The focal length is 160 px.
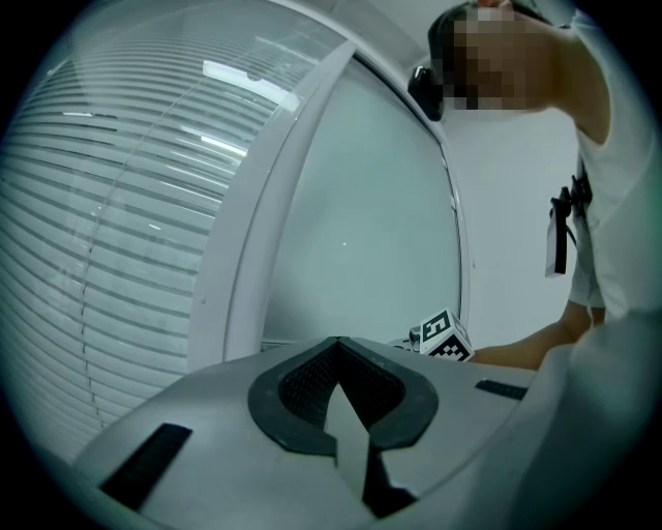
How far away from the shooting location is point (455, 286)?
671 millimetres

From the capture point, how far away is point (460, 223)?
73.0 cm

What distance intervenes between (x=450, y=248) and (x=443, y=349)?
0.69m

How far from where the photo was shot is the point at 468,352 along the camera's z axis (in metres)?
0.18

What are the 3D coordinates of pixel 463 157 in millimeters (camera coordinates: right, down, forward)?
(1078, -873, 909)

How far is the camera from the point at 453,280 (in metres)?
0.67

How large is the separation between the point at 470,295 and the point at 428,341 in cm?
75.6

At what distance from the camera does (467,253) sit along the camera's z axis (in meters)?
0.70

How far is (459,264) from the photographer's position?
2.333 feet

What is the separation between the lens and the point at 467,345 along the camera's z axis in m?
0.18

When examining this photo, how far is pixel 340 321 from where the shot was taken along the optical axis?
1.020 ft

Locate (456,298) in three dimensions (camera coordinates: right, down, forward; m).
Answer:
(0.629, 0.178, 0.663)

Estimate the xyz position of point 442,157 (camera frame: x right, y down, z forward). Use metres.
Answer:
(0.769, -0.746, 0.842)

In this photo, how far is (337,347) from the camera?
0.322ft
